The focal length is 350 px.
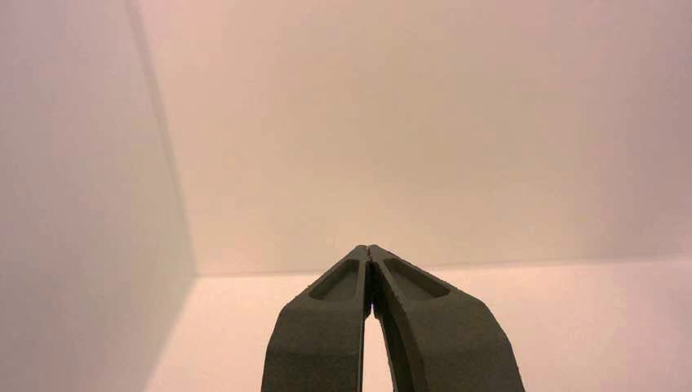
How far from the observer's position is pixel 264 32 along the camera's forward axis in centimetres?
43.6

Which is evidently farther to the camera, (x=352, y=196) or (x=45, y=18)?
(x=352, y=196)

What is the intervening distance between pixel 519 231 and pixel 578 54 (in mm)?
271

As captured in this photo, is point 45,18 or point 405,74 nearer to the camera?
point 45,18

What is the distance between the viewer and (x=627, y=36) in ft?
1.41

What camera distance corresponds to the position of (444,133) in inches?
19.43

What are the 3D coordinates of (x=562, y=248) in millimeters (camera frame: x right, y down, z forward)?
(364, 88, 587)

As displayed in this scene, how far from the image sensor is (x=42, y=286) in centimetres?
35.0

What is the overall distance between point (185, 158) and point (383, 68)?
0.31 m

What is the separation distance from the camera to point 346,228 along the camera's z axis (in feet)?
1.86

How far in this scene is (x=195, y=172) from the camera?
0.53m

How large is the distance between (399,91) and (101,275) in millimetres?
434

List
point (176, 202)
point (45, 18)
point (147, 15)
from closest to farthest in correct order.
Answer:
point (45, 18), point (147, 15), point (176, 202)

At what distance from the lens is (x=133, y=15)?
441 mm

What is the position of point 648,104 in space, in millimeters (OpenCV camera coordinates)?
(407, -123, 469)

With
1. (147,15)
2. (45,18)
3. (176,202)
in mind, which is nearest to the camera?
(45,18)

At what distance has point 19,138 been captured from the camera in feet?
1.06

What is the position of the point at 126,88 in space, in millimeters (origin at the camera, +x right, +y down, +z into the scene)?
(-276, -136, 441)

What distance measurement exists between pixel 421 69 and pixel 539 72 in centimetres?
15.3

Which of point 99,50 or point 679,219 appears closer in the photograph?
point 99,50

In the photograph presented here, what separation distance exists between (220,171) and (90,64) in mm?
202

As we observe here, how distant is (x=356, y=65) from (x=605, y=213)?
0.45m

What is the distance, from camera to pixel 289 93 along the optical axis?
471 mm
